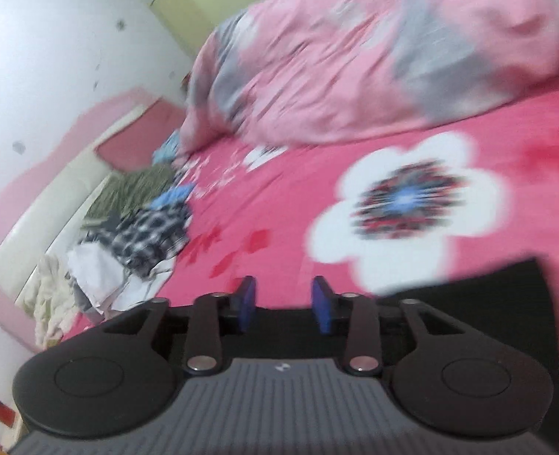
* **the spot at pixel [313, 87] depth from viewpoint:** 0.5 metres
* **depth of the spot at pixel [97, 66]:** 1.2 metres
* **the spot at pixel [135, 22] observed depth:** 1.5 metres
* **the spot at pixel [165, 60] z distance from camera:** 1.7 metres
